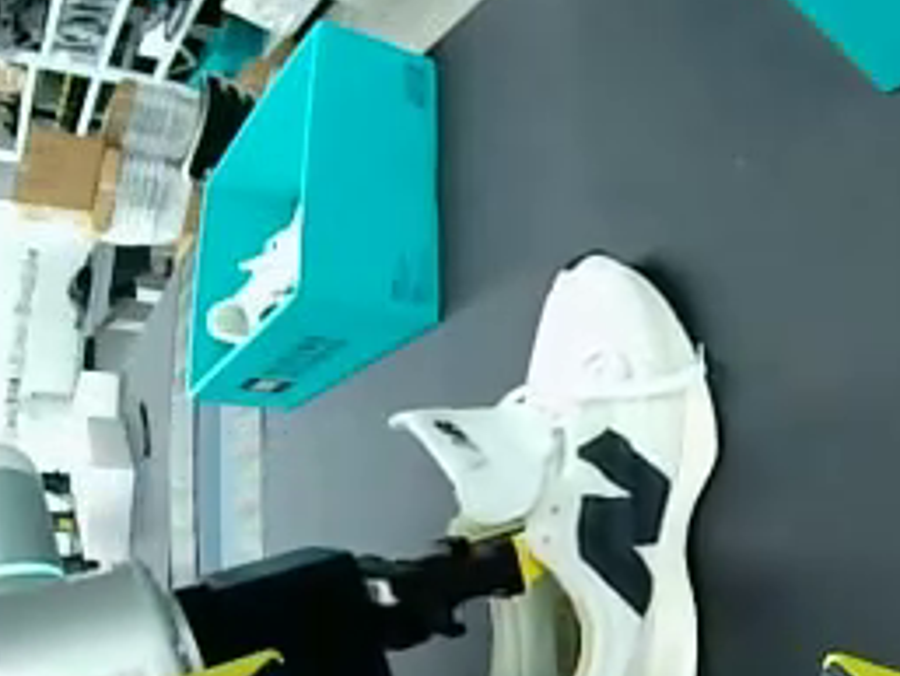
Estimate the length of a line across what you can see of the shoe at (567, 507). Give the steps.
Real size: about 14.4 cm
Opposite edges: (467, 535), (714, 467)
Size in the image = sqrt((714 - 467)^2 + (535 - 467)^2) = 256 px
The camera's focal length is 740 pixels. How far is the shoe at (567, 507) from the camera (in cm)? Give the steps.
Depth = focal length * real size / size in the image = 740 * 14.4 / 256 = 41.6 cm
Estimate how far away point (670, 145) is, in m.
0.46
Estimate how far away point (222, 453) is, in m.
1.14
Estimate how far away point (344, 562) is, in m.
0.29
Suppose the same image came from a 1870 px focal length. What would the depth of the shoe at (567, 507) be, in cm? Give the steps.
Depth = focal length * real size / size in the image = 1870 * 14.4 / 256 = 105.2 cm
